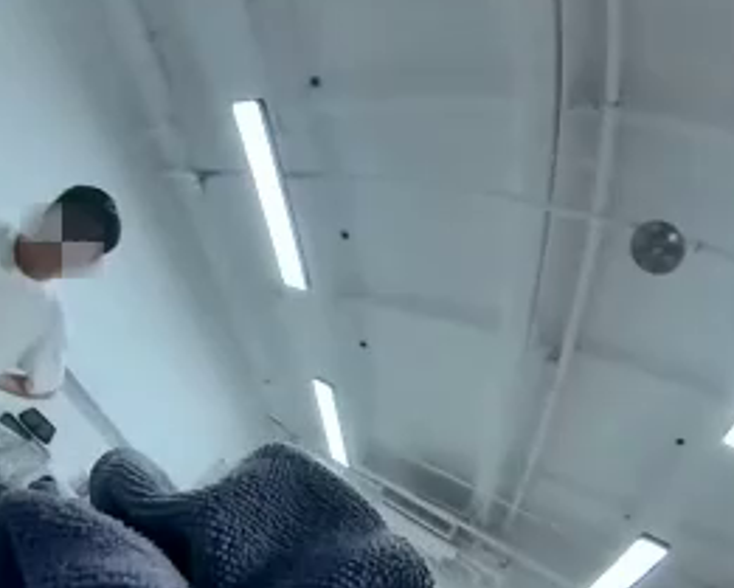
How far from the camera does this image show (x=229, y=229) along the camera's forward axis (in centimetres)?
362.6

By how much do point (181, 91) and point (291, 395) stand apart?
3.34 metres

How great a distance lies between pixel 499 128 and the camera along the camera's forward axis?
89.91 inches

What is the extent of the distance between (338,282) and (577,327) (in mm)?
1794

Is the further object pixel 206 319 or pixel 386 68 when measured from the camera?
pixel 206 319

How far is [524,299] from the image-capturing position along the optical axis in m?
2.67

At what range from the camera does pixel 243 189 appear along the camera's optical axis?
10.857ft

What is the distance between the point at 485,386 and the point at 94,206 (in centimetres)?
299.1

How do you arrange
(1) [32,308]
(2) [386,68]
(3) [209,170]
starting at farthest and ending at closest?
(3) [209,170], (2) [386,68], (1) [32,308]

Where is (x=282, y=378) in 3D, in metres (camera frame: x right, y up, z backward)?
(-0.938, -0.938, -4.709)

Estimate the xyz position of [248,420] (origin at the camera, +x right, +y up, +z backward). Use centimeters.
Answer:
(-141.4, -152.2, -489.4)

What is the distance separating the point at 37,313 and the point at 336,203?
2.37m

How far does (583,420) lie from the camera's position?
302.2 cm

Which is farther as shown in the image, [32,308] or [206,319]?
[206,319]

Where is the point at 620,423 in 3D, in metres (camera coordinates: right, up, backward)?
(1.819, -0.805, -2.855)

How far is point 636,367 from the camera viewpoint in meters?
2.60

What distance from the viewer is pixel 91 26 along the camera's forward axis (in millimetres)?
2517

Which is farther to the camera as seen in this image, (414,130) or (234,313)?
(234,313)

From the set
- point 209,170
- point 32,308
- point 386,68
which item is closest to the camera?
point 32,308

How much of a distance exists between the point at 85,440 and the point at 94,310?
1249mm

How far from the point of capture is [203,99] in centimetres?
301.0

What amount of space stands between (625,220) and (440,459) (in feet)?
9.32

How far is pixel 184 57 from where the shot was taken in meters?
2.83
